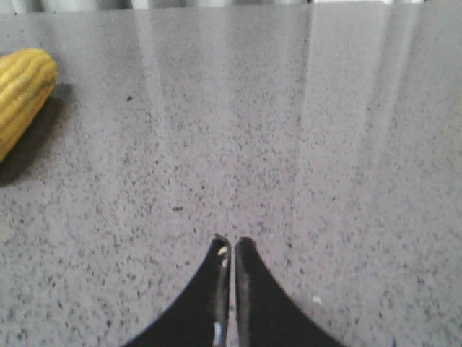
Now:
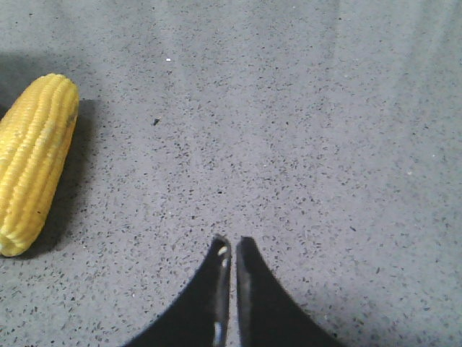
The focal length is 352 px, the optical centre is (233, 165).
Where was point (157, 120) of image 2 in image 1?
[131, 98]
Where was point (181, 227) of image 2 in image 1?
[146, 171]
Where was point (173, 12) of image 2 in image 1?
[156, 34]
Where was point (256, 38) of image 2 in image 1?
[231, 52]
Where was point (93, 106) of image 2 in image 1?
[70, 88]
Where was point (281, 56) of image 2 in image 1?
[253, 64]
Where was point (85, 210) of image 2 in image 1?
[48, 157]
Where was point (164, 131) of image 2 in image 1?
[137, 106]
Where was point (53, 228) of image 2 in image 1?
[11, 169]
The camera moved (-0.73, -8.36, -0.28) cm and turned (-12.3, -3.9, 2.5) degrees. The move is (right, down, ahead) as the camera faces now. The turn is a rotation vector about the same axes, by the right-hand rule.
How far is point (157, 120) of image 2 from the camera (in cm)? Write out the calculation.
Same point in image 1: (131, 98)
Lens distortion: small
With the camera's turn undone = (131, 98) rotated by (12.3, 3.9, -2.5) degrees = (146, 21)
Parallax in y = 21 - 120 = -99 px
Pixels from centre = 21 - 165 = -144 px
Depth = (focal length × move down - pixels from centre × move ahead) / parallax = (352 × (-8.36) - (-144) × (-0.28)) / (-99) = (-2942.72 - 40.32) / (-99) = -2983.04 / (-99) = 30.1 cm
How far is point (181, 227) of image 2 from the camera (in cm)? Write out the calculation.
Same point in image 1: (146, 171)
Lens distortion: small
With the camera's turn undone = (146, 171) rotated by (12.3, 3.9, -2.5) degrees = (168, 98)
Parallax in y = 98 - 227 = -129 px
Pixels from centre = 98 - 165 = -67 px
Depth = (focal length × move down - pixels from centre × move ahead) / parallax = (352 × (-8.36) - (-67) × (-0.28)) / (-129) = (-2942.72 - 18.76) / (-129) = -2961.48 / (-129) = 23.0 cm
